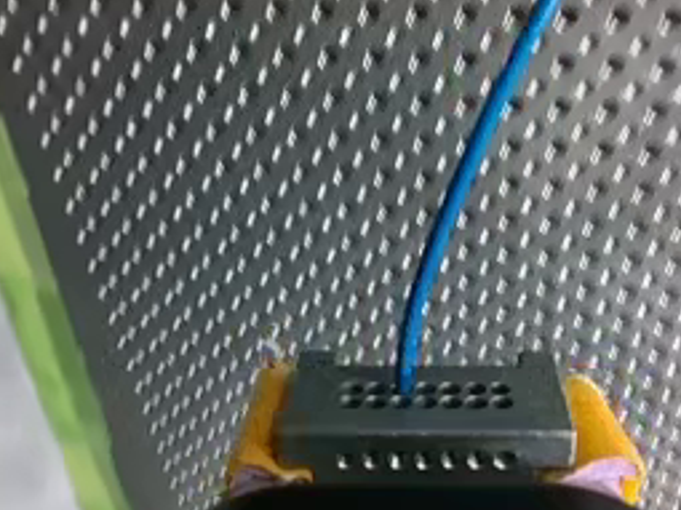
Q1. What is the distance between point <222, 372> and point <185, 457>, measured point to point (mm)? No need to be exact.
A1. ~100 mm

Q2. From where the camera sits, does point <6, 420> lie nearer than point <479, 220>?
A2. no

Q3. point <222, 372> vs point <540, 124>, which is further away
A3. point <222, 372>

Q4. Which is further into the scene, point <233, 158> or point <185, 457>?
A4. point <185, 457>

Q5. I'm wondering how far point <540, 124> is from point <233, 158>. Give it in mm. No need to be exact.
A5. ~149 mm

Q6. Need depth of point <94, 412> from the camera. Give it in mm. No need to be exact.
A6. ~556 mm

